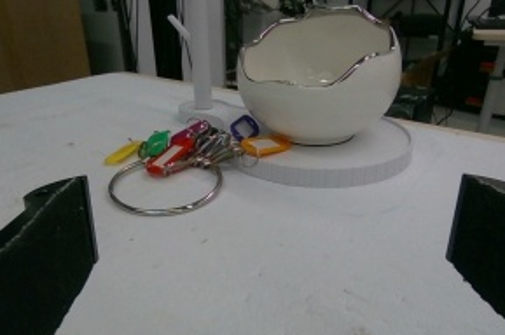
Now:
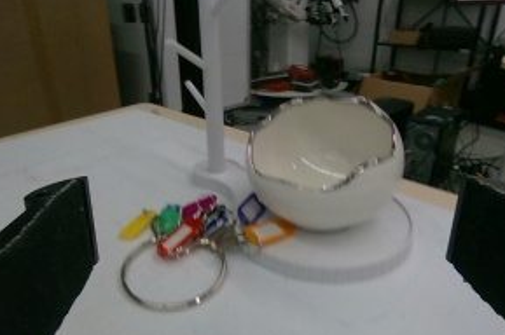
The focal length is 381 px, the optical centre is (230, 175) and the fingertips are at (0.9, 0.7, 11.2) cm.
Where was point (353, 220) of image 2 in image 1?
[352, 129]
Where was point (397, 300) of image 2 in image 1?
[404, 196]
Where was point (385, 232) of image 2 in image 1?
[385, 141]
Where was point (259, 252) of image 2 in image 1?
[257, 161]
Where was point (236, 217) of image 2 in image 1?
[230, 133]
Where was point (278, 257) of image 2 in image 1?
[278, 164]
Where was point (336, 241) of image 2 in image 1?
[336, 151]
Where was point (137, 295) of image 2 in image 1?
[128, 204]
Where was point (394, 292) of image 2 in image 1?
[400, 190]
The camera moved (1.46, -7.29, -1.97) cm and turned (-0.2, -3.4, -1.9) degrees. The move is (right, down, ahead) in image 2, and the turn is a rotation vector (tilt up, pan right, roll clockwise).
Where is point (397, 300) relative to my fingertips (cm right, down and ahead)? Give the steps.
Match in image 1: (404, 196)
Lens distortion: small
Corrected for the turn = (404, 196) rotated by (0.2, 3.4, 1.9) degrees = (431, 202)
Parallax in y = 202 - 300 = -98 px
Pixels from centre = 202 - 175 = 27 px
Depth = (focal length * move down - pixels from centre * move ahead) / parallax = (381 * (-7.29) - 27 * (-1.97)) / (-98) = (-2777.49 - (-53.19)) / (-98) = -2724.3 / (-98) = 27.8 cm
Right of the camera ≈ 12.3 cm
Down from the camera ≈ 9.3 cm
From the fingertips = (right, down, depth) - fingertips = (12.3, 9.3, 27.8) - (0.9, 0.7, 11.2) = (11.4, 8.6, 16.6) cm
Between the fingers? no
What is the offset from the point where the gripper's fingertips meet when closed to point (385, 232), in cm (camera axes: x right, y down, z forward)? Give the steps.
Match in image 1: (385, 141)
Lens distortion: small
Corrected for the turn = (385, 141) rotated by (0.2, 3.4, 1.9) degrees = (413, 144)
Parallax in y = 144 - 232 = -88 px
Pixels from centre = 144 - 175 = -31 px
Depth = (focal length * move down - pixels from centre * move ahead) / parallax = (381 * (-7.29) - (-31) * (-1.97)) / (-88) = (-2777.49 - 61.07) / (-88) = -2838.56 / (-88) = 32.3 cm
Right of the camera = (x - centre x) * depth / focal length = (385 - 230) * 32.3 / 381 = 13.1 cm
Down from the camera = (y - centre y) * depth / focal length = (232 - 175) * 32.3 / 381 = 4.8 cm
From the fingertips = (right, down, depth) - fingertips = (13.1, 4.8, 32.3) - (0.9, 0.7, 11.2) = (12.2, 4.1, 21.1) cm
Between the fingers? no
